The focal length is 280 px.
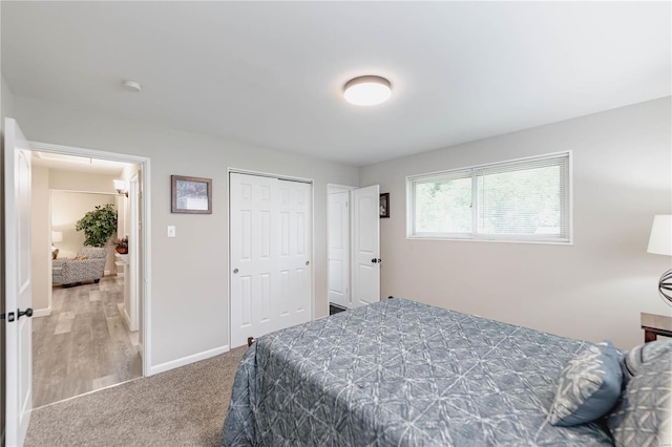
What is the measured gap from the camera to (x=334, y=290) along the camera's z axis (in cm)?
503

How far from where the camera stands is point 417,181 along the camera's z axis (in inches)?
153

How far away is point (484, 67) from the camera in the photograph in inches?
68.9

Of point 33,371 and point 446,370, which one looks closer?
point 446,370

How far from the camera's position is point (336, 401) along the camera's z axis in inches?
47.6

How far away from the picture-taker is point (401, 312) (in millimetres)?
2318

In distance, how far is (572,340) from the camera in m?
1.73

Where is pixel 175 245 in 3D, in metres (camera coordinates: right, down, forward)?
(-1.58, 0.21, 2.78)

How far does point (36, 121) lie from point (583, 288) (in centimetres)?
471

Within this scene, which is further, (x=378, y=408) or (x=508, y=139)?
(x=508, y=139)

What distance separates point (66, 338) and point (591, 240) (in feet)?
19.0

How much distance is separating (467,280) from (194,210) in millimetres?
3108

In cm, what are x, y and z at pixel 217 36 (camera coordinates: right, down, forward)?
(-61, -96, 145)

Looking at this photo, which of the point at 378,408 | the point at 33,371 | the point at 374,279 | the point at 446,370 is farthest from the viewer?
the point at 374,279

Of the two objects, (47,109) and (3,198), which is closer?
(3,198)

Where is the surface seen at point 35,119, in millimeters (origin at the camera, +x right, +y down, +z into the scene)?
(-2278, -791, 2137)

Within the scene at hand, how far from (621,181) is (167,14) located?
3.37 m

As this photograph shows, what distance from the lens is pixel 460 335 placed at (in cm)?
183

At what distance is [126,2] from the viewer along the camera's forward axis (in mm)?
1233

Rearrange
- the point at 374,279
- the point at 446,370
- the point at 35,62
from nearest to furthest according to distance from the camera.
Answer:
1. the point at 446,370
2. the point at 35,62
3. the point at 374,279

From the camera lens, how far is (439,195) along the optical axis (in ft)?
12.1

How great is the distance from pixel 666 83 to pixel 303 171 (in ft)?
11.0

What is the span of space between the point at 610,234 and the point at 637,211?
0.25 m
